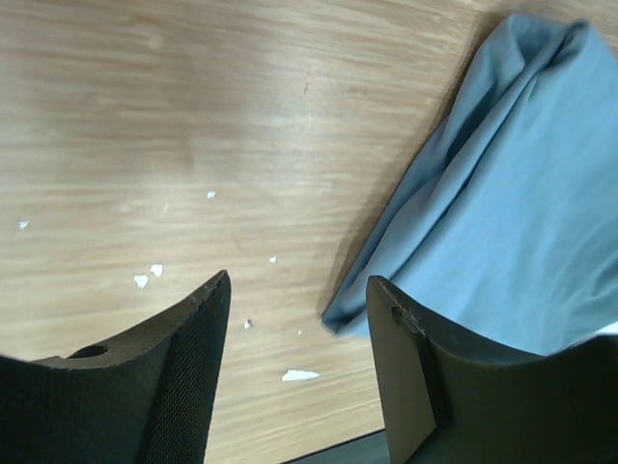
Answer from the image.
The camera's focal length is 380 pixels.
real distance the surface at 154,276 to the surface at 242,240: 2.0in.
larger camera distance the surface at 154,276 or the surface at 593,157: The surface at 593,157.
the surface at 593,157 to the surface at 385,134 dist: 7.1in.
